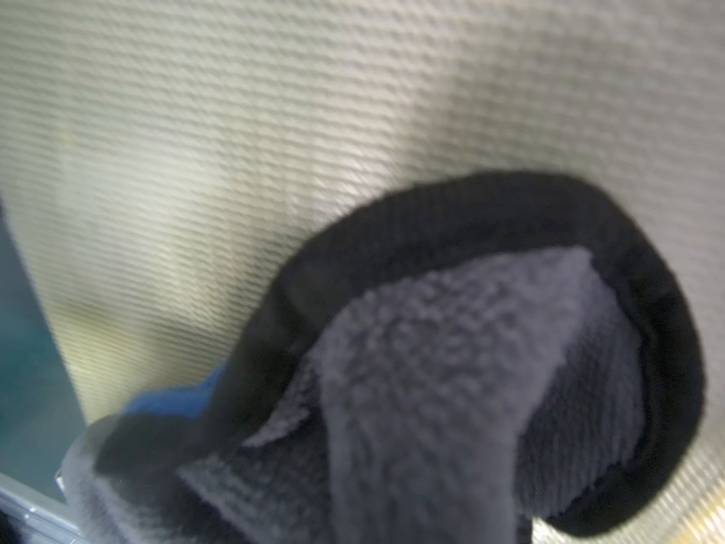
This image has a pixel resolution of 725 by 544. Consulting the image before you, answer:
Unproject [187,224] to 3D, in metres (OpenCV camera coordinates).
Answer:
(-0.043, -0.011, 0.079)

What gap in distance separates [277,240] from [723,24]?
0.282 feet

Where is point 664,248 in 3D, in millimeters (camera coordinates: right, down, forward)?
(62, -4, 58)

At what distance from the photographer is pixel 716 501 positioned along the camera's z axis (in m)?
0.07

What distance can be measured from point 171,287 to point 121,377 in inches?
2.04

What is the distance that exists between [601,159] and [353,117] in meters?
0.05

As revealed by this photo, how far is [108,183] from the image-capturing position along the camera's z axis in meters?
0.08

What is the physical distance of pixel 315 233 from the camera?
0.07 meters

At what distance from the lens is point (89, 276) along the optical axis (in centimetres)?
9.7

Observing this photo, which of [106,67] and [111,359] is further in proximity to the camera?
[111,359]

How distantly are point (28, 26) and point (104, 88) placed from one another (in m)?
0.02

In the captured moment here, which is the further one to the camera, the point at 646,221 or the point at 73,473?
the point at 73,473

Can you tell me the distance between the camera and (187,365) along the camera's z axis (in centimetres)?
10.2

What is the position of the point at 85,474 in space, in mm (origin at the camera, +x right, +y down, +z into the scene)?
(-72, 50, 86)

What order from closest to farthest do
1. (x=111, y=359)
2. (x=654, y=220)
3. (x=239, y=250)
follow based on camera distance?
(x=654, y=220), (x=239, y=250), (x=111, y=359)

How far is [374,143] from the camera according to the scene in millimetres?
60

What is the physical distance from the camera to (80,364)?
120 millimetres

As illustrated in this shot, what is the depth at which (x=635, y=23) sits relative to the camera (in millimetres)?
45

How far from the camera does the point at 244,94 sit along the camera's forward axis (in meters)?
0.06

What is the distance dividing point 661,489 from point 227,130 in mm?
124

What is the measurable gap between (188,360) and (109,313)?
2.8 cm

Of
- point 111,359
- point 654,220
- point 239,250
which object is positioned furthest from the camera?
point 111,359
